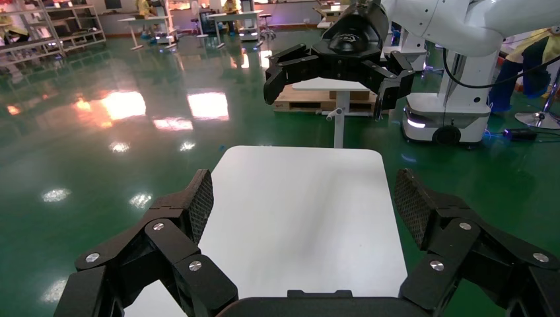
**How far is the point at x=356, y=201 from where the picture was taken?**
81.2cm

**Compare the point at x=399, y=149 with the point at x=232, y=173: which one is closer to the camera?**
the point at x=232, y=173

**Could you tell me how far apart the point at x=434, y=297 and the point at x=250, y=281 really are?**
58.1cm

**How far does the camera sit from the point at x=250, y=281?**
60.3cm

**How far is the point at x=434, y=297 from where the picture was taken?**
7.4cm

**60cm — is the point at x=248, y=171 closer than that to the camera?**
no

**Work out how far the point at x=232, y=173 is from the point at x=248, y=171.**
5.0cm

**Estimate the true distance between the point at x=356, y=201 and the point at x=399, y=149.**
144.5cm

